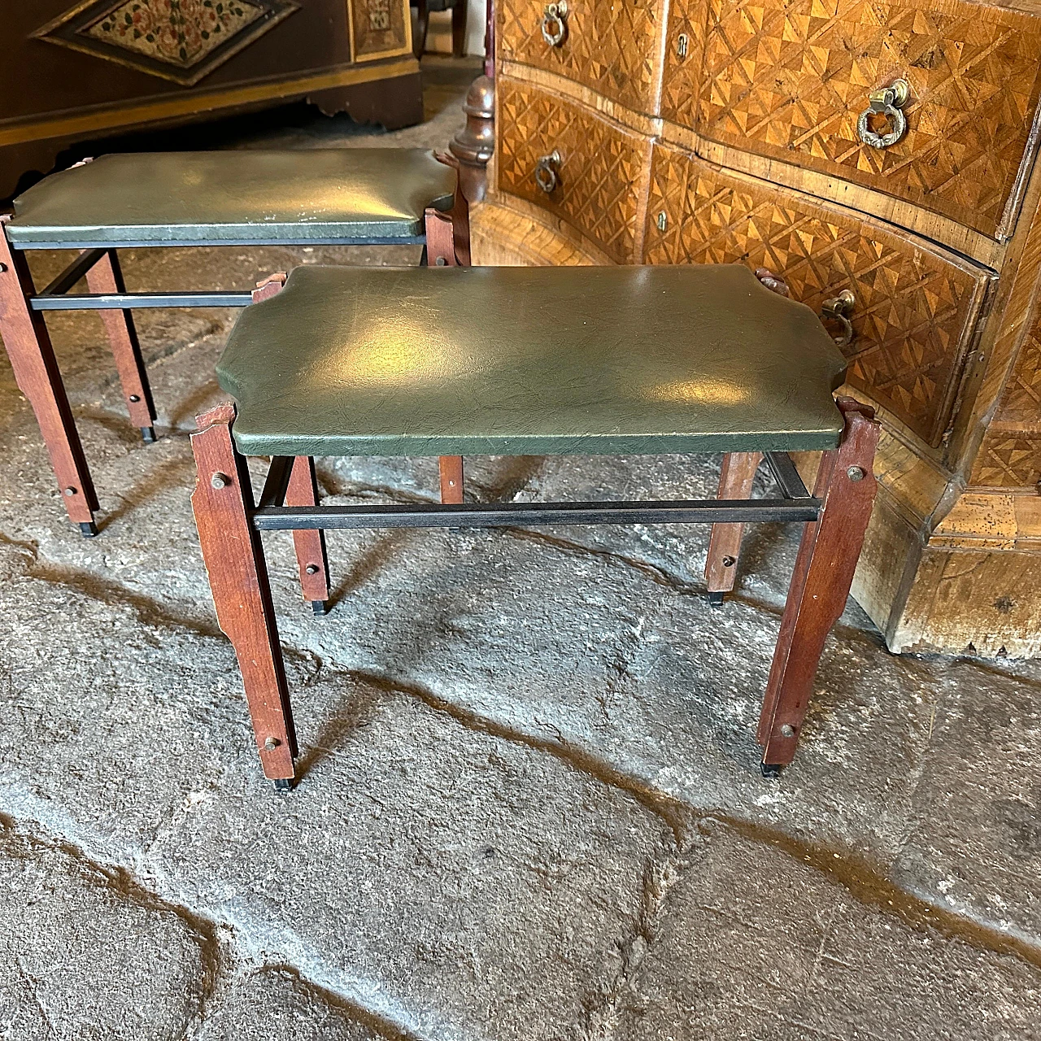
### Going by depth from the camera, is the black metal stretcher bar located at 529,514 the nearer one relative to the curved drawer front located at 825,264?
yes

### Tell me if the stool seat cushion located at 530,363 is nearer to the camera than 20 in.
no

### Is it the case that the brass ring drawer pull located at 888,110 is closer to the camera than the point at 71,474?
yes

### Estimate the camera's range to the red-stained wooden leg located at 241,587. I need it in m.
1.235

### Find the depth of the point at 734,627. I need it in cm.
157.5

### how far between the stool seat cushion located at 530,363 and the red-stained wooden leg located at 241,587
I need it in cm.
30.6

